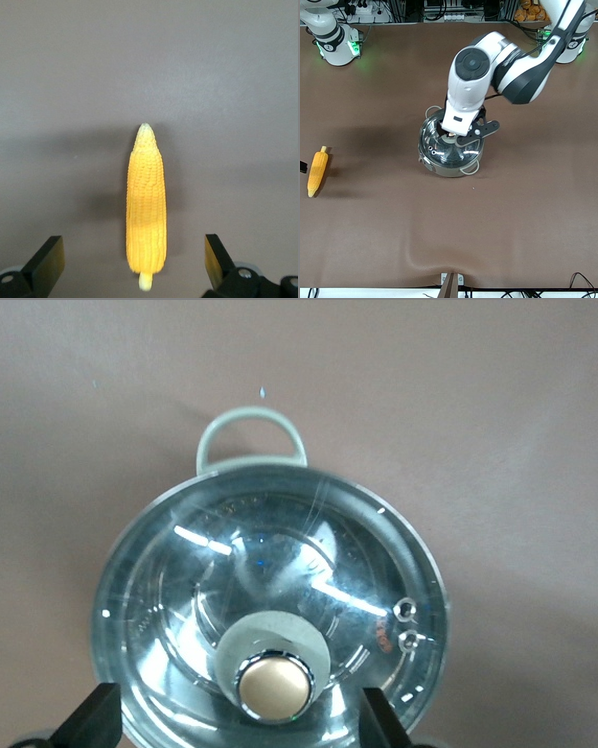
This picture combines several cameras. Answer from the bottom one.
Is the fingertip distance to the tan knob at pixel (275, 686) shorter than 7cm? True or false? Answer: True.
